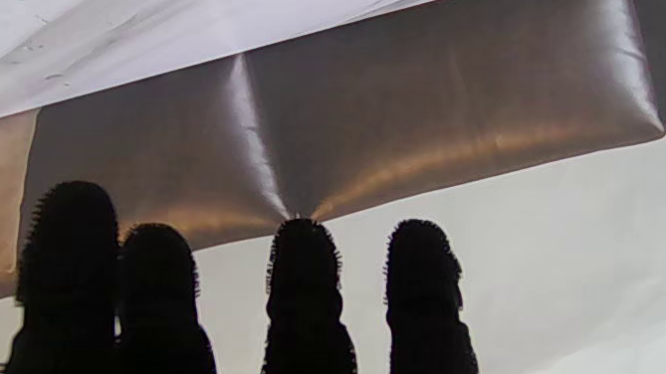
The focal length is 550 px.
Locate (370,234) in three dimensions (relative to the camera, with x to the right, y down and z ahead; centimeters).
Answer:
(3.5, 4.5, 52.3)

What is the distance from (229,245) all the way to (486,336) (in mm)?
258

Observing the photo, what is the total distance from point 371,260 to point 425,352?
1.301 feet

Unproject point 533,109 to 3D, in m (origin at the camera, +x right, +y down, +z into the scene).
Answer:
(0.196, -0.076, 0.553)

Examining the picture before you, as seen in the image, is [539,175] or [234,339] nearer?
[234,339]

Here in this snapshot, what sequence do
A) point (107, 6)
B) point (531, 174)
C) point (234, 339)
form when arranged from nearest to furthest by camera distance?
point (107, 6) → point (234, 339) → point (531, 174)

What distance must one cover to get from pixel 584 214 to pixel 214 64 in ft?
1.288

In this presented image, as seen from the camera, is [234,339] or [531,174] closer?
[234,339]

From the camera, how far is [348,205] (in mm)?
522

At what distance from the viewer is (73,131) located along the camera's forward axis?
0.512m

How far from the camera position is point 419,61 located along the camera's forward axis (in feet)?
1.793

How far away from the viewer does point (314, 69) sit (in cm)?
53.9

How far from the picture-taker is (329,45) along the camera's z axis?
543mm

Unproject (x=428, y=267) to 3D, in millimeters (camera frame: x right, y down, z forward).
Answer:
(24, 20, 137)

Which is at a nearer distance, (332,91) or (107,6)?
(107,6)

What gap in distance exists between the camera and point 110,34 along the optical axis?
389mm

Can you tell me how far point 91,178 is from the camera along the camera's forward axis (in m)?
0.506

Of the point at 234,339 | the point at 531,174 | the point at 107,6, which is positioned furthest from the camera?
the point at 531,174

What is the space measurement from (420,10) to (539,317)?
321mm

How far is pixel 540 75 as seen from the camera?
558mm

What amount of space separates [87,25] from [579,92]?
45.8 centimetres

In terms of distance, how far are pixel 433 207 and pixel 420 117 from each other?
3.46 inches

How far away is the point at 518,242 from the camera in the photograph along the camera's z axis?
1.770 feet
